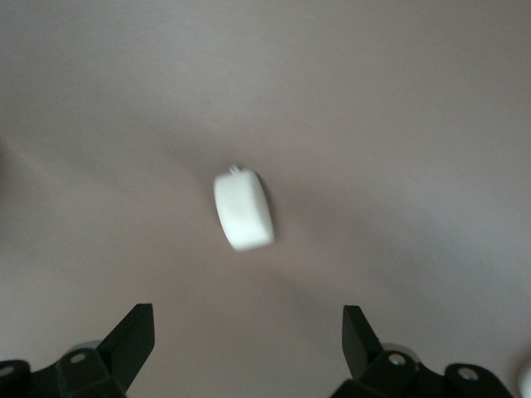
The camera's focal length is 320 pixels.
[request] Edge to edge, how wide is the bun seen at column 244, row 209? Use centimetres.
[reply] 4.4 centimetres or so.
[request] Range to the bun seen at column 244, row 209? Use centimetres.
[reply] 25.4 centimetres, roughly.
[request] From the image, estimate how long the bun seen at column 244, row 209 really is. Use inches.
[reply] I'd say 2.9 inches.
